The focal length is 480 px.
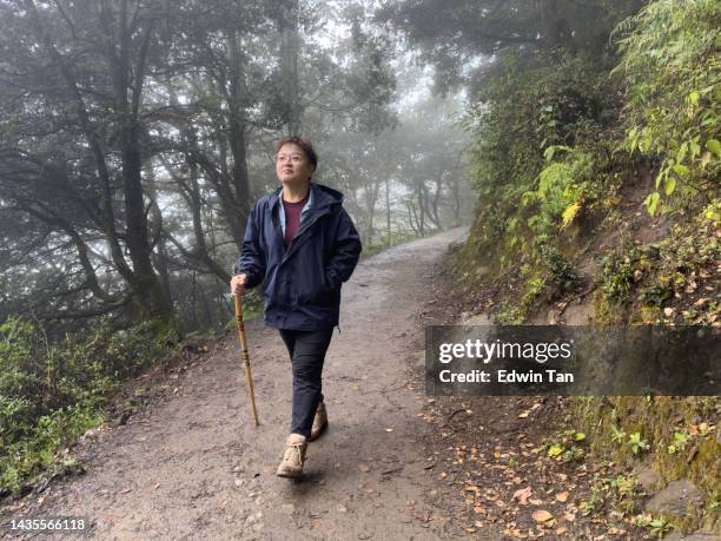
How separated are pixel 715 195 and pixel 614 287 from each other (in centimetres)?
116

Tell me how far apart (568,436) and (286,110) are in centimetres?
1105

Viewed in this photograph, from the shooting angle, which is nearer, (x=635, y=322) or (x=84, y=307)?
(x=635, y=322)

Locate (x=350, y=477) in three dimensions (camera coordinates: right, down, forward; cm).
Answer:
(-8, 163, 377)

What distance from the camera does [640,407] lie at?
326 cm

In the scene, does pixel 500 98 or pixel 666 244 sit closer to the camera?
pixel 666 244

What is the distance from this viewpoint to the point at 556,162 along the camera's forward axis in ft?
23.2

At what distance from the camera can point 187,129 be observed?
12141mm

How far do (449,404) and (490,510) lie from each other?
1.64 m

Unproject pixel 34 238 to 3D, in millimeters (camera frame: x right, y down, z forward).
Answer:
(-7952, -777, 11727)

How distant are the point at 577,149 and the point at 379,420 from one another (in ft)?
14.9

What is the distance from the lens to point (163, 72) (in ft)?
39.8

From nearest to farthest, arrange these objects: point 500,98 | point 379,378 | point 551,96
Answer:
1. point 379,378
2. point 551,96
3. point 500,98

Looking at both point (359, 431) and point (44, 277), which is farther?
point (44, 277)

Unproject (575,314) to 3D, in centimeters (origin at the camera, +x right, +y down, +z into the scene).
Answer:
(199, 40, 445)

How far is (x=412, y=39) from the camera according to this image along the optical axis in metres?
14.3

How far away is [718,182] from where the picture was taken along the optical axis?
4.01 m

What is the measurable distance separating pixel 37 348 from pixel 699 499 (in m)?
8.20

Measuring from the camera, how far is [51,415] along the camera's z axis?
5.87m

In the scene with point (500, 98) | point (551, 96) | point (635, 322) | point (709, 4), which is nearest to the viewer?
point (635, 322)

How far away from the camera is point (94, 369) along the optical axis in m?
6.72

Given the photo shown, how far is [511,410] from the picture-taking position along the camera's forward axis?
4371 millimetres

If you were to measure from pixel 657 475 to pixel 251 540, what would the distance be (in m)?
2.58
